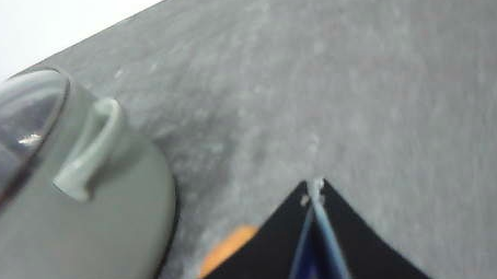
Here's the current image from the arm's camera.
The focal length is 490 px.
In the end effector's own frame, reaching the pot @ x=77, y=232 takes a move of 150 millimeters left, 121 millimeters down and 147 millimeters forward.
